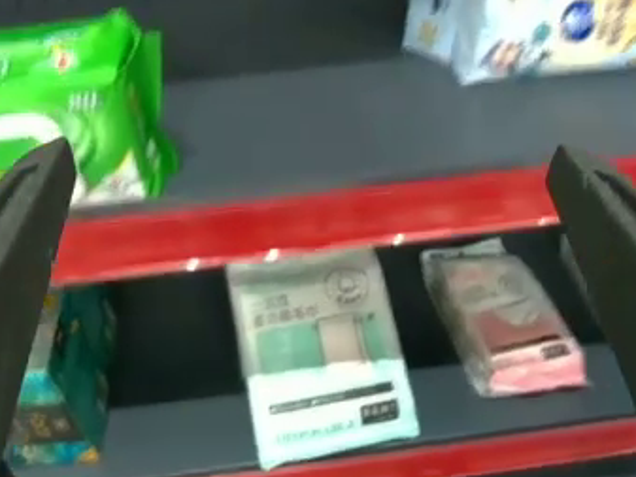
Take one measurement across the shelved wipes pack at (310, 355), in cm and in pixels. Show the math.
True size ≈ 17.4 cm
Opposite edges: (244, 367), (396, 340)
Size in the image = √((396 - 244)² + (367 - 340)²) = 154 px
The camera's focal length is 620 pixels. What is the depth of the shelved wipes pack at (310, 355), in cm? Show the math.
Distance from the camera = focal length · true size / size in the image = 620 · 17.4 / 154 = 70.1 cm
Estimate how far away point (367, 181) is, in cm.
40.0
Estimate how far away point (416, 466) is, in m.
0.69
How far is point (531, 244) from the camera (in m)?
0.89
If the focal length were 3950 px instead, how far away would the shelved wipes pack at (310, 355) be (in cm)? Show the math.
Distance from the camera = focal length · true size / size in the image = 3950 · 17.4 / 154 = 446.3 cm
